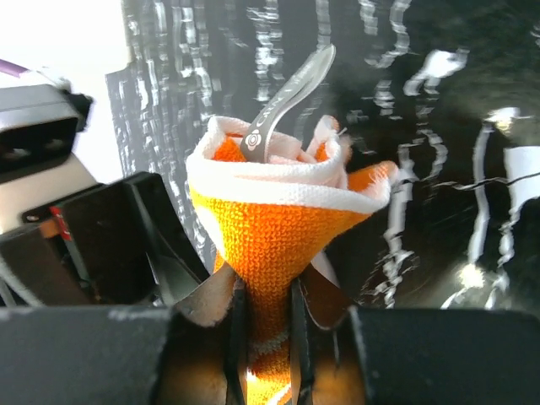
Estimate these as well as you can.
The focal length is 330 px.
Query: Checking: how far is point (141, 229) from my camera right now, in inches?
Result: Its depth is about 7.8 inches.
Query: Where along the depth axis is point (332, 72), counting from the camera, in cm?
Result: Approximately 16.2 centimeters.
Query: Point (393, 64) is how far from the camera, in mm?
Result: About 135 millimeters.
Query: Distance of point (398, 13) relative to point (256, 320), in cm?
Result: Around 12.7 centimeters.
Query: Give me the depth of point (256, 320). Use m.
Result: About 0.104 meters from the camera.
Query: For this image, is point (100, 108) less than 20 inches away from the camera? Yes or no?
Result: No.
